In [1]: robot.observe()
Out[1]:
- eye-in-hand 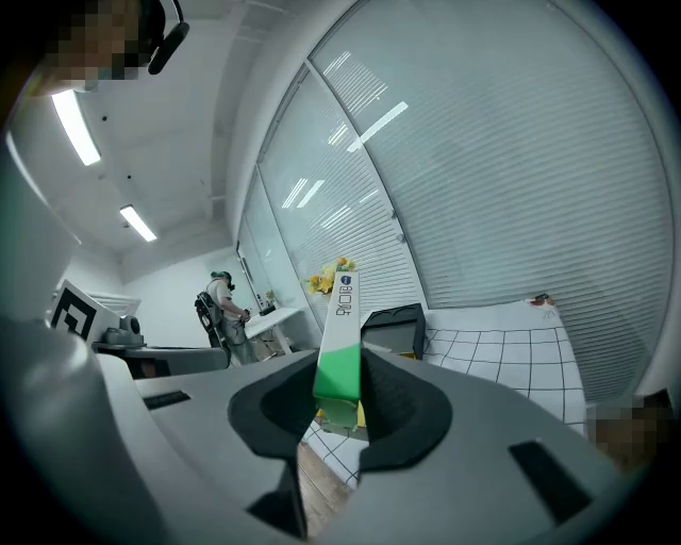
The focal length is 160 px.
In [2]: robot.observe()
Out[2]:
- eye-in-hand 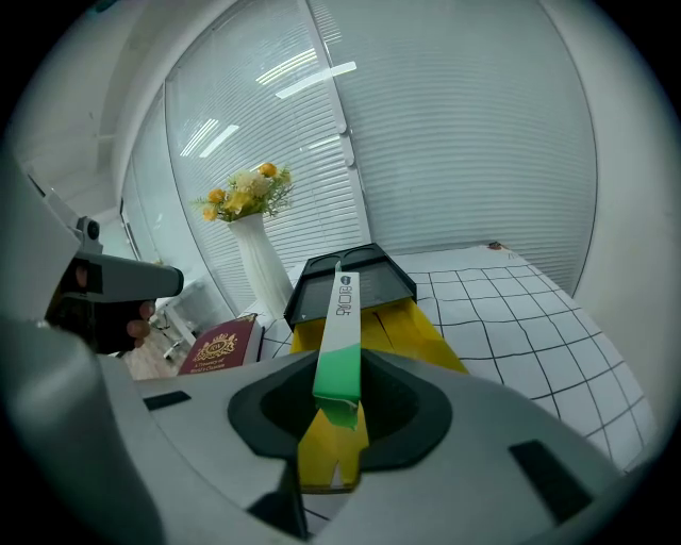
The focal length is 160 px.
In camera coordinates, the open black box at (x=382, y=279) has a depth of 29 centimeters.
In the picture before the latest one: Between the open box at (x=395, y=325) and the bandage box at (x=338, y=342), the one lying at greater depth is the open box.
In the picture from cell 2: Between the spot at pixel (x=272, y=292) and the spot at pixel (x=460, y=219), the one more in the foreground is the spot at pixel (x=272, y=292).
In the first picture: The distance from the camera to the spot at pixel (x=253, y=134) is 119 centimeters.
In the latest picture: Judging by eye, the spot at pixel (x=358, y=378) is 8 centimeters from the camera.
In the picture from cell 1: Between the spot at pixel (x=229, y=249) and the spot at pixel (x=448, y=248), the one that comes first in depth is the spot at pixel (x=448, y=248).
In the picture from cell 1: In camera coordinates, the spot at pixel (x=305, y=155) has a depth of 88 centimeters.
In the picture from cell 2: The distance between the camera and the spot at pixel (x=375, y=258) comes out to 36 centimeters.
